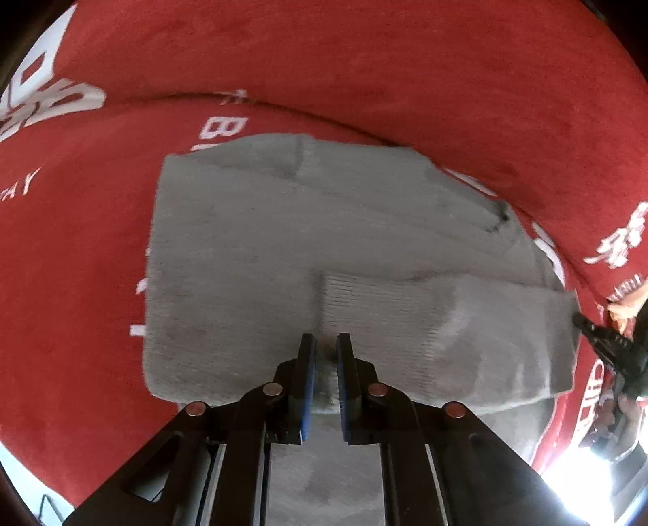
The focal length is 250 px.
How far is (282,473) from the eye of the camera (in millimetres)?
132

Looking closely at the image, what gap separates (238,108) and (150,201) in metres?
0.119

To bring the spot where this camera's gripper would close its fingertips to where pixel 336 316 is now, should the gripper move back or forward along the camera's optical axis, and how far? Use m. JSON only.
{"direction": "forward", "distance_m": 0.032}

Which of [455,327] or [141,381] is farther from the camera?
[455,327]

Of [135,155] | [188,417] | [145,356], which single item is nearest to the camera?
[188,417]

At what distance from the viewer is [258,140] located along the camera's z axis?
18.1cm

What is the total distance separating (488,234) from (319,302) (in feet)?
0.709

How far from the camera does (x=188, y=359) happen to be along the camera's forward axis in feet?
0.436

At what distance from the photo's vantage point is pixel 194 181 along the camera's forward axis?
166 mm

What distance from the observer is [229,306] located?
151 millimetres

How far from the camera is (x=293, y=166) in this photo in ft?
0.613

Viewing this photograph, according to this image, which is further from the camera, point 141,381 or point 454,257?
point 454,257

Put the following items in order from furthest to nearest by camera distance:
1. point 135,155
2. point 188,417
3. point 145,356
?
point 135,155
point 145,356
point 188,417

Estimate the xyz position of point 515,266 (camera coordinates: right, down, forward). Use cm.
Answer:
(23.8, -1.1, 24.6)

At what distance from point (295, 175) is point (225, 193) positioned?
2.26 inches

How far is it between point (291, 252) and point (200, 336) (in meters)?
0.084

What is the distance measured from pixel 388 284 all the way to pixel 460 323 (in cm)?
7.3

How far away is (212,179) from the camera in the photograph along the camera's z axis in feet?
0.552

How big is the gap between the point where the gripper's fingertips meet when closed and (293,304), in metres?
0.040

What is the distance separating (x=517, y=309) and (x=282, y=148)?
0.286 m

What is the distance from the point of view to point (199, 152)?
177 millimetres

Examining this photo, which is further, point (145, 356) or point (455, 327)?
point (455, 327)

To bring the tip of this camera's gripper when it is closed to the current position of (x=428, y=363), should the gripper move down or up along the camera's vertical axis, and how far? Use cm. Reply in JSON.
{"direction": "down", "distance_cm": 3.0}

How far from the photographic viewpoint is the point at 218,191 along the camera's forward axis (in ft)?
0.548

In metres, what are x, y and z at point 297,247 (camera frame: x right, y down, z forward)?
(-0.020, -0.020, 0.175)

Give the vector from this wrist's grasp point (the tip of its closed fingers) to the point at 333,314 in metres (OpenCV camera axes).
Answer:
(0.006, -0.009, 0.032)

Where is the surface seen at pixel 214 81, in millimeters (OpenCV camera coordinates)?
(-88, -155, 139)
